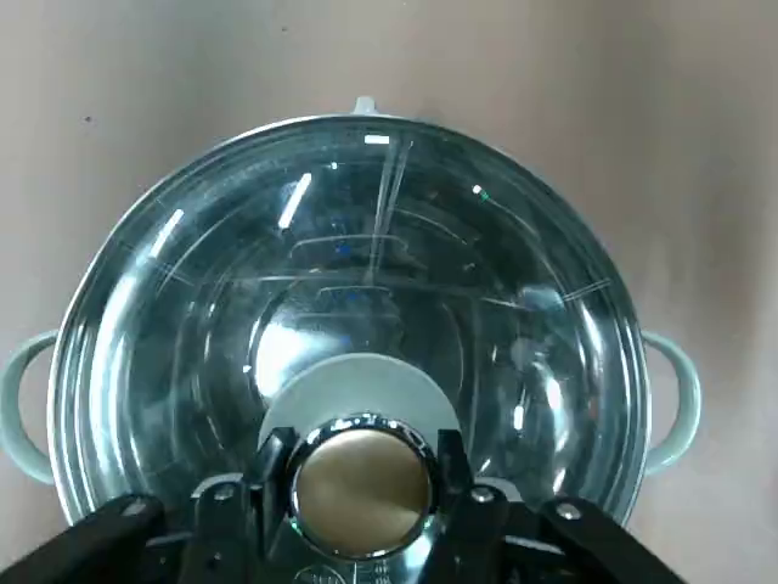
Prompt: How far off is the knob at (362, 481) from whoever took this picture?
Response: ~5.3 inches

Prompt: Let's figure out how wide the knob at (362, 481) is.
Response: ~1.5 inches

